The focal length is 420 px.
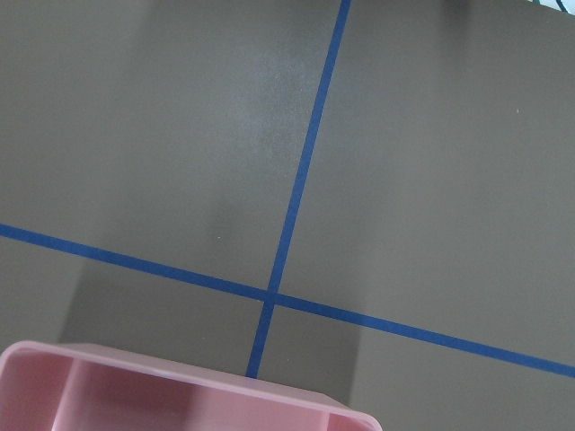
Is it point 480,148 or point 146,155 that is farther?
point 480,148

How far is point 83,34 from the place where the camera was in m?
0.412

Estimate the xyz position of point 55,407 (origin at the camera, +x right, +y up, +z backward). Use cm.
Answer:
(-19.0, -15.7, -33.7)

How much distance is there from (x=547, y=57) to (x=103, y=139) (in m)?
0.490

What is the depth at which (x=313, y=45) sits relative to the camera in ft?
1.443

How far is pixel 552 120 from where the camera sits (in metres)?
0.456

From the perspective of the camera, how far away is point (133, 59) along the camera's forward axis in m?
0.413

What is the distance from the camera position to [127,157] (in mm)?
393

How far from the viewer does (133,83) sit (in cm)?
40.8

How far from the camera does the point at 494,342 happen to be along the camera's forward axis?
0.400 m

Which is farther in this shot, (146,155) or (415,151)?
(415,151)

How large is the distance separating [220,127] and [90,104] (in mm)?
125

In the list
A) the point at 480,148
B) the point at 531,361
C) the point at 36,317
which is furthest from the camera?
the point at 480,148

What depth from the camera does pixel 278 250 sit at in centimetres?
39.3

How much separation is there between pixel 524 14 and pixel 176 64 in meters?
0.400

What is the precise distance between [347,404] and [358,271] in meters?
0.119

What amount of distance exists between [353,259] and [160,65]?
0.271 meters

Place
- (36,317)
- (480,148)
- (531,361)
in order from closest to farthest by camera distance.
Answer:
(36,317)
(531,361)
(480,148)

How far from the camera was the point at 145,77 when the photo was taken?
41.1 centimetres

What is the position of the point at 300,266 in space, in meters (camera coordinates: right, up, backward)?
(0.011, -0.049, -0.392)

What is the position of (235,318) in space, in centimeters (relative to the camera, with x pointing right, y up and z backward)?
(-4.8, -9.4, -37.6)

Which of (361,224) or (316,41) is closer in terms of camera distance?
(361,224)

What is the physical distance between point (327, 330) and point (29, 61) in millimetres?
384
